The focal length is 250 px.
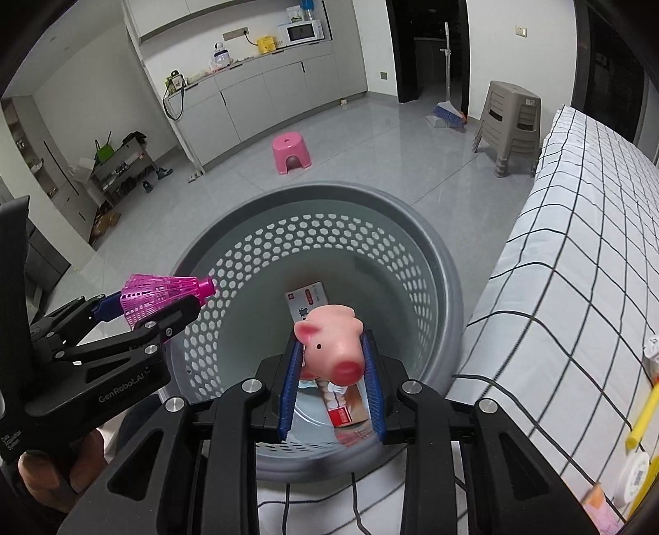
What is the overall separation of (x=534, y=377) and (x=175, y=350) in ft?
0.91

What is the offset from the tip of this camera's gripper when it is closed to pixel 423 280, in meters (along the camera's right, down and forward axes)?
(0.077, -0.037, 0.075)

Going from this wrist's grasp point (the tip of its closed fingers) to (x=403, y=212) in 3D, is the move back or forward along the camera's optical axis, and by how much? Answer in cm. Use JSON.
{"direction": "forward", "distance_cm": 7.2}

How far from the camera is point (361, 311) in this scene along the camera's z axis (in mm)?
353

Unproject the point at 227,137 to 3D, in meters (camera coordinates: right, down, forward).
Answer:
(-0.928, -1.281, 1.865)

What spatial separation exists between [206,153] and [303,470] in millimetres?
2390

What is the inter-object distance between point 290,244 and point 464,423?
27.8cm

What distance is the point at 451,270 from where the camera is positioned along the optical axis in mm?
163

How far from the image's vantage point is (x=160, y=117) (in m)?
2.19

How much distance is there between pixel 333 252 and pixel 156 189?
2.74 meters

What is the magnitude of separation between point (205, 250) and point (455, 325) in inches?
9.70

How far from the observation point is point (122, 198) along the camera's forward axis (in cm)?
235.0

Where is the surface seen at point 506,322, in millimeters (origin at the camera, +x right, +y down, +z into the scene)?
(104, 25, 122)

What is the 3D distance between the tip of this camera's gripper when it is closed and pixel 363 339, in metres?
0.03

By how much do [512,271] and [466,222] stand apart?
3.784 feet

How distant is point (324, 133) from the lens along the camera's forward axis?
6.292ft

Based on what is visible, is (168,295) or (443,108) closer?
(168,295)

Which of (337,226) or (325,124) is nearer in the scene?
(337,226)

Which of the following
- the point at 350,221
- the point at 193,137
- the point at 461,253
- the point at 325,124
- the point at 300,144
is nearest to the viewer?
the point at 350,221

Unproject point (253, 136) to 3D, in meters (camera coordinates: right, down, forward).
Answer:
(-0.729, -1.356, 2.012)

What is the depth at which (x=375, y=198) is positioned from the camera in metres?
0.22

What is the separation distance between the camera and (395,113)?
200.2cm

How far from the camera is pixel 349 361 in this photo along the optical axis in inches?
3.88

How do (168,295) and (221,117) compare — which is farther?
(221,117)

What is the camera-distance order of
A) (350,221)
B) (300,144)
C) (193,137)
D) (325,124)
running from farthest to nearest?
1. (325,124)
2. (193,137)
3. (300,144)
4. (350,221)

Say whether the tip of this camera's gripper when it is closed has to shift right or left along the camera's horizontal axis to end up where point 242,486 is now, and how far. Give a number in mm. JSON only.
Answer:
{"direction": "left", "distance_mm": 20}

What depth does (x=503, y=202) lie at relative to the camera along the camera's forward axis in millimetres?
1167
